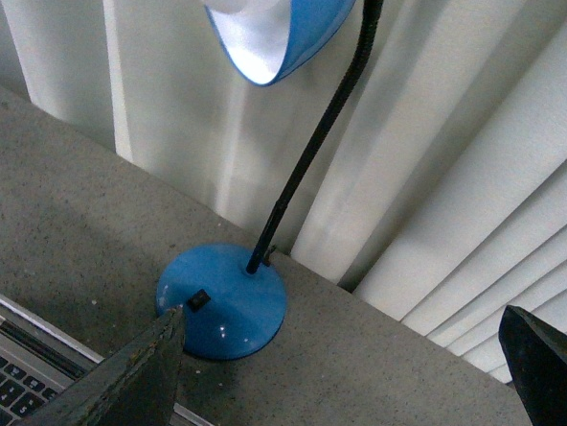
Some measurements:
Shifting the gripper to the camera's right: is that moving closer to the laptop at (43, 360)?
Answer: no
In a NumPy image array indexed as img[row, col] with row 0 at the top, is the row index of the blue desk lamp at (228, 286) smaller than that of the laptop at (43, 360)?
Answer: yes
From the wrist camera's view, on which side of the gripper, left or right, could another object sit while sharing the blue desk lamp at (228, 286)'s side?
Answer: left
